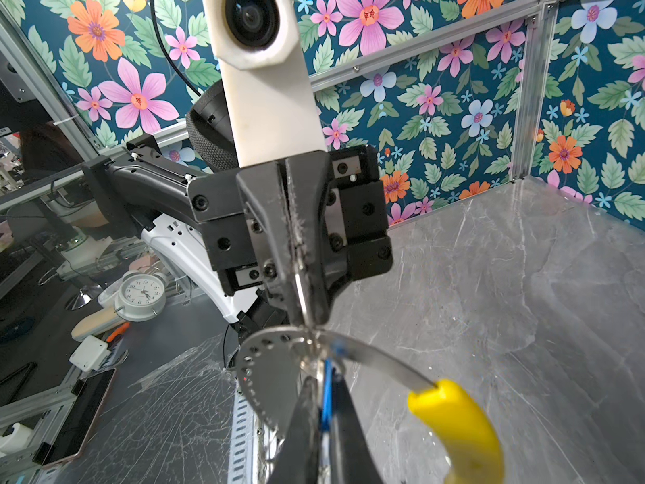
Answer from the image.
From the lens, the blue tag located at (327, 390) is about 3.1 inches away.
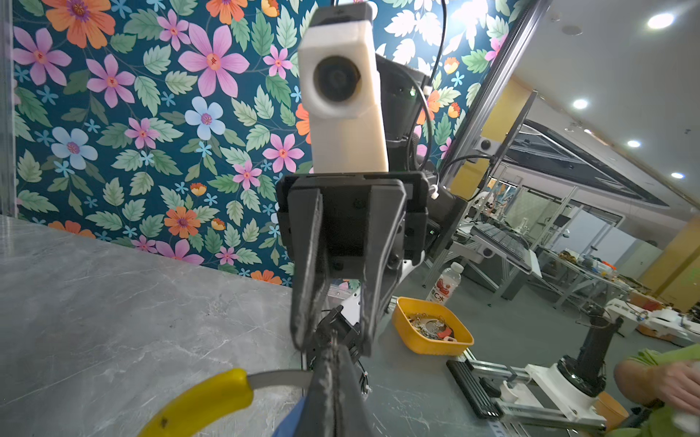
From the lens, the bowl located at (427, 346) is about 26.7 inches away.
